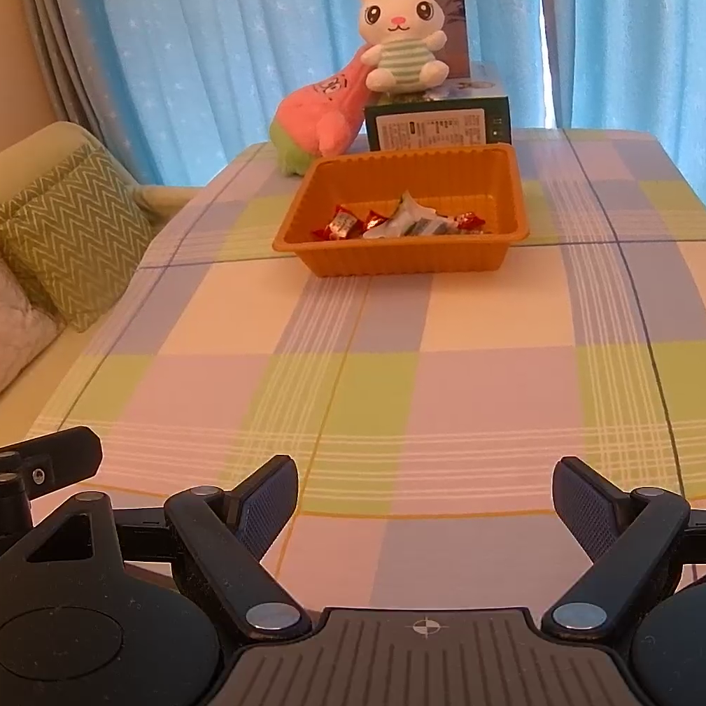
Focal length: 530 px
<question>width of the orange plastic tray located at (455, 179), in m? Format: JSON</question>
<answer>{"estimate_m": 0.268}</answer>
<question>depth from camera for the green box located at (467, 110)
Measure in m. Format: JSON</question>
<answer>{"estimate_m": 0.669}</answer>
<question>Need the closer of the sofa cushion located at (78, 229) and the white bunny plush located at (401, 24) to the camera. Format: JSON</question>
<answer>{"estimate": "white bunny plush"}</answer>
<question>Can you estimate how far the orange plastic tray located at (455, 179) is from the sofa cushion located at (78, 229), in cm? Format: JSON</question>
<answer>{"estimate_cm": 102.0}</answer>
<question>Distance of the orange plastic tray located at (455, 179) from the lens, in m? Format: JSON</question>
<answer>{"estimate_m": 0.671}</answer>
